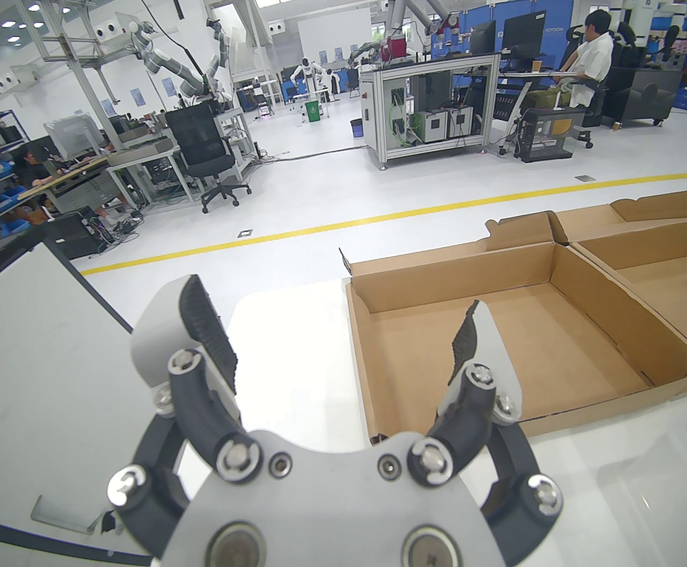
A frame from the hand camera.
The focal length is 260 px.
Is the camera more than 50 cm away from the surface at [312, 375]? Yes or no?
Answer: no
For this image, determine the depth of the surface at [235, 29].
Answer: 158.3 in
